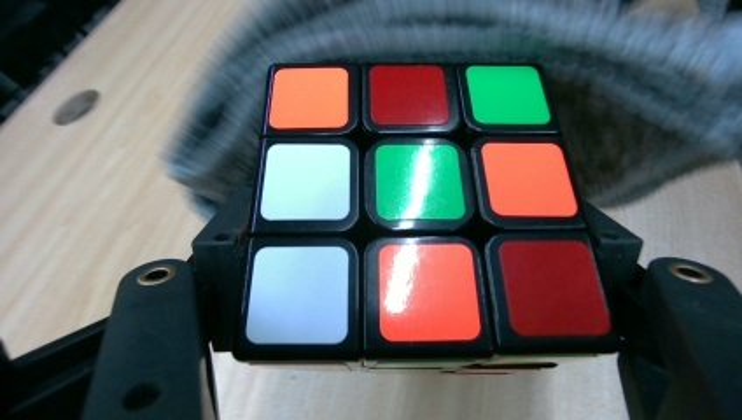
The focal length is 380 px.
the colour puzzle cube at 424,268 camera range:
7.0cm
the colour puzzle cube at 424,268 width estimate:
6.4cm
